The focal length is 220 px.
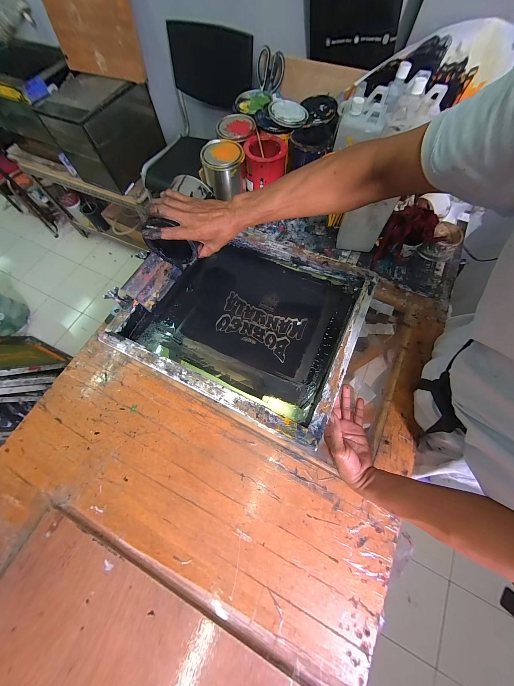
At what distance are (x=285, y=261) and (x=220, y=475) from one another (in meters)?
0.505

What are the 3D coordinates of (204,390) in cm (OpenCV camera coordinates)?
(-10.3, 9.1, 42.9)

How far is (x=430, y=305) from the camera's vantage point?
544mm

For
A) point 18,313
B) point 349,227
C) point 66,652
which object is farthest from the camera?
point 18,313

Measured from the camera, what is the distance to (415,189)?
308 millimetres

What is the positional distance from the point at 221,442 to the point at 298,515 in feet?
0.626

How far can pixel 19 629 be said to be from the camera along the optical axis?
1.131 ft

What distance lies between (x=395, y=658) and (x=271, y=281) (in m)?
1.447

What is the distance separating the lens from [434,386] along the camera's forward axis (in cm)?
38.6

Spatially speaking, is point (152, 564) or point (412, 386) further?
point (412, 386)

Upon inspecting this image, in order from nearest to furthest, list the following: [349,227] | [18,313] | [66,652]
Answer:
[66,652] < [349,227] < [18,313]

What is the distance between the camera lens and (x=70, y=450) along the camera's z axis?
44.3 cm

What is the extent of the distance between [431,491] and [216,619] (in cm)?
39.1

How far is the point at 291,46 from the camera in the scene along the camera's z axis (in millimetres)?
829

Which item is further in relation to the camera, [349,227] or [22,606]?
[349,227]

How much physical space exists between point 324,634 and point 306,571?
7.8 cm

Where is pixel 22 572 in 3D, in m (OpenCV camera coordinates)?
(-0.391, 0.382, 0.369)

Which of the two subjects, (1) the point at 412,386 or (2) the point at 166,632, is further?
(1) the point at 412,386

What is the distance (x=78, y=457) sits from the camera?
43.9cm

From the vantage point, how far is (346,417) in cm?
44.7

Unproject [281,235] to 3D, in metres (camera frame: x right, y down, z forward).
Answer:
(0.071, -0.309, 0.633)

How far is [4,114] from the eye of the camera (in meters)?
1.013

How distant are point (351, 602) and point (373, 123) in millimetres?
937
